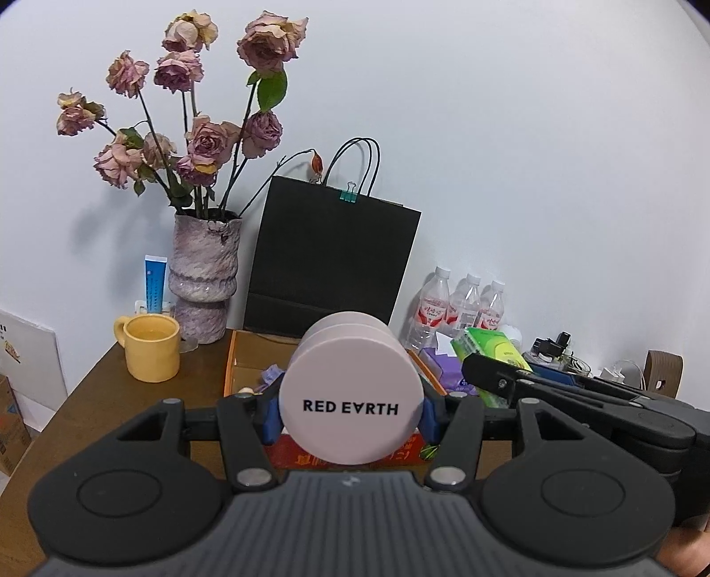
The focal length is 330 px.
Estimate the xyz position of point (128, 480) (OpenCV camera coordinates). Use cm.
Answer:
(-4.6, 3.7, 4.9)

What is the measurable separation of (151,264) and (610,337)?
129.5 cm

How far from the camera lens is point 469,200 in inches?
25.86

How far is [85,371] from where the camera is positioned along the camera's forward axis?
0.702 m

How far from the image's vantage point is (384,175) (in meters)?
0.623

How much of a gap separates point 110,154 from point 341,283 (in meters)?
0.423

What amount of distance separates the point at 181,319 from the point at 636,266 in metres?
1.266

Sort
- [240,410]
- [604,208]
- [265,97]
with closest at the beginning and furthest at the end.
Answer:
[240,410]
[265,97]
[604,208]

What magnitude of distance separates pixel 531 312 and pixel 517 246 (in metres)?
0.192

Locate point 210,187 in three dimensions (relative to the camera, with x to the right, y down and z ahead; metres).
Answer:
(-0.217, -0.172, 0.454)

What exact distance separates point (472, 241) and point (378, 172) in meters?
0.256

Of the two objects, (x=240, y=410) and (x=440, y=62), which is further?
(x=440, y=62)

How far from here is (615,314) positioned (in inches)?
32.52

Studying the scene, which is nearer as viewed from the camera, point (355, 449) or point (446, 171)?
point (355, 449)

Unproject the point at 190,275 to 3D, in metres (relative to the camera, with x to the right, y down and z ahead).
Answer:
(-0.276, -0.041, 0.520)

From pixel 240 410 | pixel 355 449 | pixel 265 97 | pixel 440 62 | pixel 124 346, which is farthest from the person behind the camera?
pixel 440 62

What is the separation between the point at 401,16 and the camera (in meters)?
0.494

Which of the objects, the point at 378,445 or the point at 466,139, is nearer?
the point at 378,445

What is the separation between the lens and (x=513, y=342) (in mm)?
715

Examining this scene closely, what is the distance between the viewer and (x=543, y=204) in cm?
67.5

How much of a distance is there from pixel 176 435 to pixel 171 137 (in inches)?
26.17

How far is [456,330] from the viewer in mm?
704

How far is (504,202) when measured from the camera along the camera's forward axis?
0.665 meters
